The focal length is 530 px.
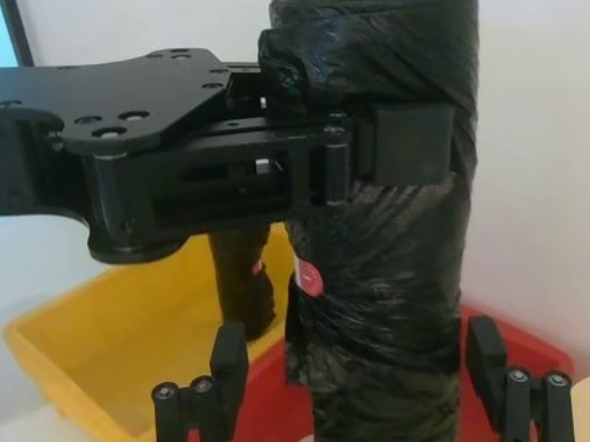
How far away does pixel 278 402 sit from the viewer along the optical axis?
1.295 ft

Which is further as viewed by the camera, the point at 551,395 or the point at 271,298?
the point at 271,298

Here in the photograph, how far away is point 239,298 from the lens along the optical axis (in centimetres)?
45.8

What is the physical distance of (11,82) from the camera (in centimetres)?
14.9

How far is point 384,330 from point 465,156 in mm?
52

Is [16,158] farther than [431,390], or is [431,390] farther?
[431,390]

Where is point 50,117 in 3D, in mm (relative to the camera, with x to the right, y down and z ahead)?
(-58, -25, 128)

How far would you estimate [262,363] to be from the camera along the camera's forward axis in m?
0.369

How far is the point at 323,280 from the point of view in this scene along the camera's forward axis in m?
0.143

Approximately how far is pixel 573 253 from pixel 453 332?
239mm

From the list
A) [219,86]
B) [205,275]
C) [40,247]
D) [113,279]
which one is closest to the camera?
[219,86]

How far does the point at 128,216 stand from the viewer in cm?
11.8

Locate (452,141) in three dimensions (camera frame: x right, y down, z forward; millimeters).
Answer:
(38, -19, 125)

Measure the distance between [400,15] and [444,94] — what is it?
2.2 cm

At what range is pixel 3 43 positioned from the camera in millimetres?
817

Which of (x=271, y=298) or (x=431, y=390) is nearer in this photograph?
(x=431, y=390)

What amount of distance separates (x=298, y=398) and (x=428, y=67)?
349 mm

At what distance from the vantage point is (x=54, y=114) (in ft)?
0.416

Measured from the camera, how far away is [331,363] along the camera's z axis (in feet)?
0.509

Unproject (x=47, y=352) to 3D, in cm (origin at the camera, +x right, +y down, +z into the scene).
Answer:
(-20.1, 10.8, 44.2)

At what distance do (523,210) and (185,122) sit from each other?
0.975 ft

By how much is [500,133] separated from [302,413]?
25.5 centimetres

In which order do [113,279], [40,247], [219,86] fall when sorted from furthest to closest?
[40,247], [113,279], [219,86]
